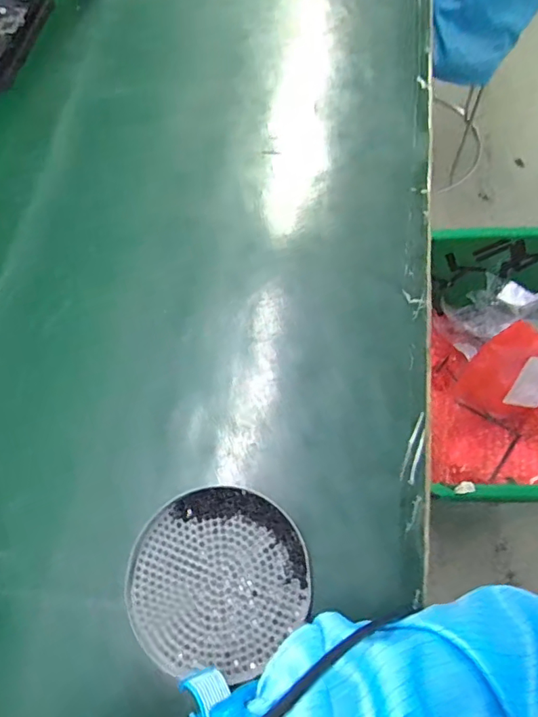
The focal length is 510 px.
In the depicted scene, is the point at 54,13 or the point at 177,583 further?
the point at 54,13

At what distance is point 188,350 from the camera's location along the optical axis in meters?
0.399

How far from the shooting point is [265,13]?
1.749ft

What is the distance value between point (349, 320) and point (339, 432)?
3.54 inches

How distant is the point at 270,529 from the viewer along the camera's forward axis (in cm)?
34.2

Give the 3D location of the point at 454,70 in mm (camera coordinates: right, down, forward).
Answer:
(336, -520, 926)

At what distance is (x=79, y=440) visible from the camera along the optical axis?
372 millimetres

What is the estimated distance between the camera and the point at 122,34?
523 millimetres

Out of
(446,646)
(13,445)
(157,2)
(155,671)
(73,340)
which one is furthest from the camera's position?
(157,2)

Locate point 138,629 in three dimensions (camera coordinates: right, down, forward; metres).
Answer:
(-0.081, 0.168, 0.317)

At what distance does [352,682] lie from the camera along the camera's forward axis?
0.255 meters

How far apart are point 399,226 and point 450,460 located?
34.7 centimetres

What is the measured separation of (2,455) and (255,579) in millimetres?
197

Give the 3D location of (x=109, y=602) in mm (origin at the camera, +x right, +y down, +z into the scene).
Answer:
(-103, 157, 329)

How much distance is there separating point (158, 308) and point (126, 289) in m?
0.031

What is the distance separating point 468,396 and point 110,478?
1.519 ft

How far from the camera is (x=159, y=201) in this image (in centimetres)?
44.4

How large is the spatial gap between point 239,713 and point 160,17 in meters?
0.611

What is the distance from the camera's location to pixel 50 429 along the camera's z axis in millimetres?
372

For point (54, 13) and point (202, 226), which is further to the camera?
point (54, 13)

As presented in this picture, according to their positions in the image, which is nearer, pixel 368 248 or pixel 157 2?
pixel 368 248

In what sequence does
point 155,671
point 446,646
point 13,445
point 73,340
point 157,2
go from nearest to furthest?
1. point 446,646
2. point 155,671
3. point 13,445
4. point 73,340
5. point 157,2

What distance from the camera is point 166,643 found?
0.315 m
